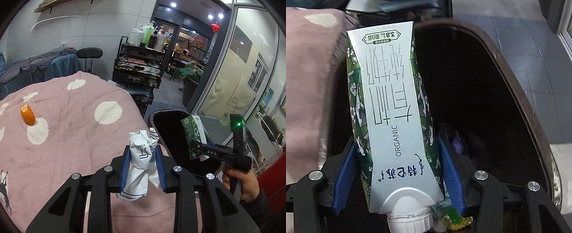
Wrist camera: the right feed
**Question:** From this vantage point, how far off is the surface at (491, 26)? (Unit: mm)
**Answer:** Its depth is about 1292 millimetres.

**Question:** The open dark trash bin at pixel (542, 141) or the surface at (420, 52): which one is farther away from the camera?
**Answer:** The surface at (420, 52) is farther.

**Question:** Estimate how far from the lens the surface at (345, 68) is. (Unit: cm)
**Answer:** 22 centimetres from the camera.

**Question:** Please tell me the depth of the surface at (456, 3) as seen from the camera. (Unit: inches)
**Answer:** The depth is 65 inches.

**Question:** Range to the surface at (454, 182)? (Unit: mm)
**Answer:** The camera is 84 millimetres from the surface at (454, 182).

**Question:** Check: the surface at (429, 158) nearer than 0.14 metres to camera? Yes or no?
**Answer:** Yes

